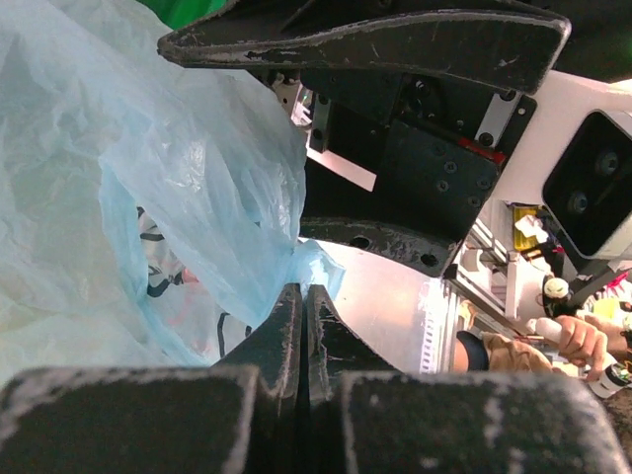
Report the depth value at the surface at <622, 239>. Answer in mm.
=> 147
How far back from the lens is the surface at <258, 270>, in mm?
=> 168
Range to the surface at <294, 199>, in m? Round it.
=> 0.18
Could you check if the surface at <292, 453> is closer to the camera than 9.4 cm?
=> Yep
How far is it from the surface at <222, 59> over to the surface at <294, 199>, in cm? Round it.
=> 7
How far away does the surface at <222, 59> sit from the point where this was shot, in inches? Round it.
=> 5
